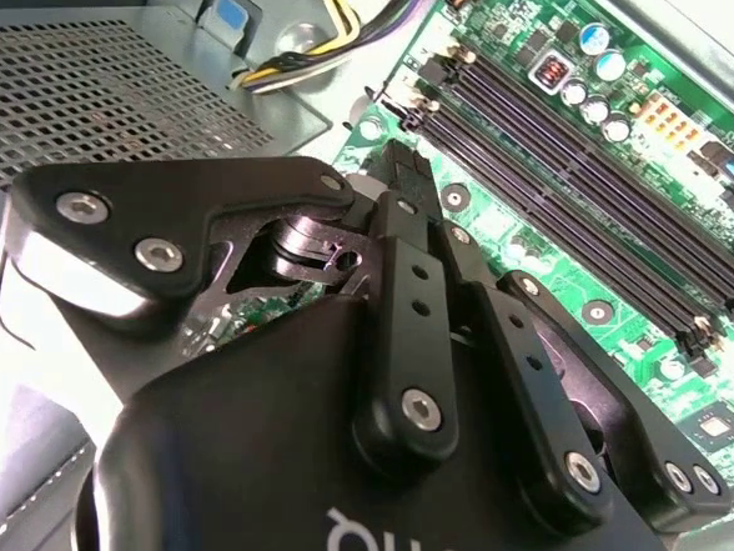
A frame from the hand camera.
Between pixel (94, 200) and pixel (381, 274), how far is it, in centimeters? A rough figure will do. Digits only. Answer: 5
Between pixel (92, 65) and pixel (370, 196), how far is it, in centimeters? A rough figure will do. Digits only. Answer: 10
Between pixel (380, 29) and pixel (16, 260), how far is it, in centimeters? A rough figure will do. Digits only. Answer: 14
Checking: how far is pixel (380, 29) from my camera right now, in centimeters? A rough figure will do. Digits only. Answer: 17
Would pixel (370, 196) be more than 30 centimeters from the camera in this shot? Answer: no
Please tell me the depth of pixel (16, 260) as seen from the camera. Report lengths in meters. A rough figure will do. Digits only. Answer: 0.07
